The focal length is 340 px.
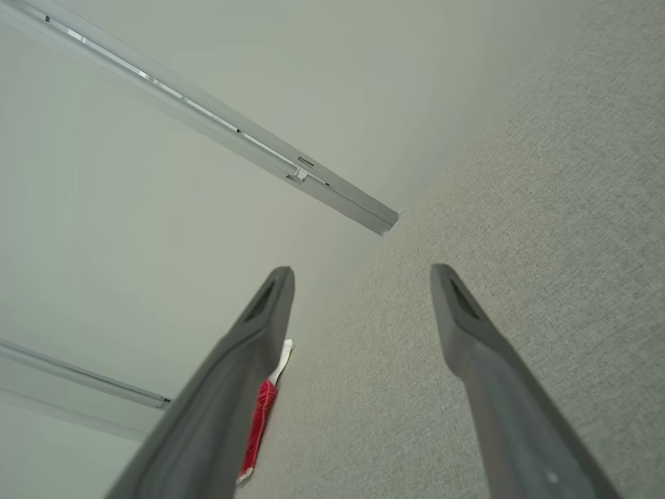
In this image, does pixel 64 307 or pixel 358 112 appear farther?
pixel 64 307

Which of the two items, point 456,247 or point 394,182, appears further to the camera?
point 394,182

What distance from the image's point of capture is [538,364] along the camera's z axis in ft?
0.60

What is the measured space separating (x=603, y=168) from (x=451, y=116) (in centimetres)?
51.3

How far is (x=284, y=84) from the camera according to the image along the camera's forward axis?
25.65 inches

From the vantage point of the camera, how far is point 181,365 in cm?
114.1

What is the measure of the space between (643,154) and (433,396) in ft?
0.65

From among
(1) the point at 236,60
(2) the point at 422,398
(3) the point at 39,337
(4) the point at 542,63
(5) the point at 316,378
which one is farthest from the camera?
(3) the point at 39,337

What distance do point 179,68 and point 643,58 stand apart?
0.69 meters

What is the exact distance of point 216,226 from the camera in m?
0.84

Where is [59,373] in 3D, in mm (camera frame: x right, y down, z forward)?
(-900, 408, 1139)

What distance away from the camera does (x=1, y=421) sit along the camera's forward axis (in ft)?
3.20

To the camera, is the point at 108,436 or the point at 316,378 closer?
the point at 316,378

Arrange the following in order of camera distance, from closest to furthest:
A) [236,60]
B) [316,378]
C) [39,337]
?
[316,378] → [236,60] → [39,337]

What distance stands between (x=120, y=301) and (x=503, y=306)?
1057 mm

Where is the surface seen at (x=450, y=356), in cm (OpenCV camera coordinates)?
(3.0, 2.7, 8.6)

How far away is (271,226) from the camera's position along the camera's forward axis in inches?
32.64

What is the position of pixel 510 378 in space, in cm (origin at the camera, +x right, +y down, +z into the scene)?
(3.6, 2.6, 6.8)

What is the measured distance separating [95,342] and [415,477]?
1.19 m

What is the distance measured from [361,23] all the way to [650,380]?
2.107 feet

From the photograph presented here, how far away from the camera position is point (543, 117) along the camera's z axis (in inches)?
10.86

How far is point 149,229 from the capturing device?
85.1 centimetres

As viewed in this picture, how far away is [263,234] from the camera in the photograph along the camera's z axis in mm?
844
